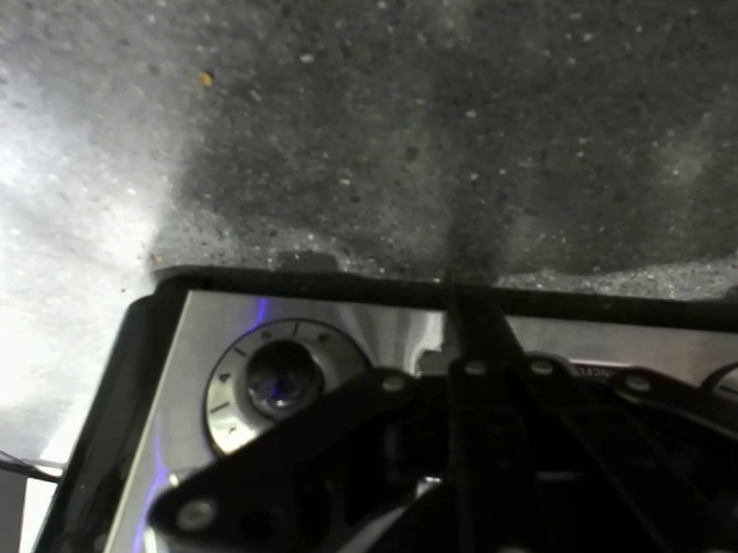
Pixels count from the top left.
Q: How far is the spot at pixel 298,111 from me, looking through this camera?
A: roughly 14.4 centimeters
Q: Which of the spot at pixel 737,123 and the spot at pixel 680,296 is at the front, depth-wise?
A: the spot at pixel 737,123
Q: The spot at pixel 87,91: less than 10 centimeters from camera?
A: no
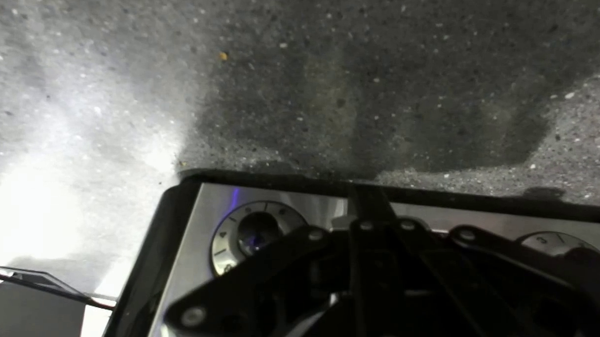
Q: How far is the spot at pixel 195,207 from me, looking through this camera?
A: roughly 19.4 centimeters
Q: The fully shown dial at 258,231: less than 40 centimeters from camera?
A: yes
